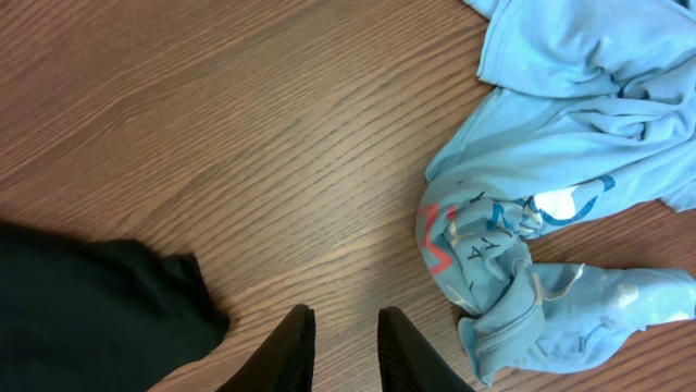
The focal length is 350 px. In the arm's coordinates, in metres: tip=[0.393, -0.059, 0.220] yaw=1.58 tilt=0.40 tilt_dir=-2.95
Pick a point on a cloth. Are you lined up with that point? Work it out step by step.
Cloth: at (110, 316)
Spot straight below the gripper: (365, 224)
Error right in the image ≈ -0.252 m
Error up in the image ≈ -0.097 m
Image right, in the arm's axes = (cos(yaw), sin(yaw)) = (cos(1.58), sin(1.58)) = (-0.009, 1.000)
Image up, in the arm's axes = (-sin(yaw), cos(yaw)) = (-1.000, -0.009)
Move = error right × image right + error up × image up = -0.252 × (-0.009, 1.000) + (-0.097) × (-1.000, -0.009) = (0.099, -0.251) m
Target = tip + move = (0.393, -0.059) + (0.099, -0.251) = (0.492, -0.310) m
Distance to move = √(0.099² + (-0.251)²) = 0.270 m
Lined up (within 0.02 m)? 0.270 ≥ 0.02, so no
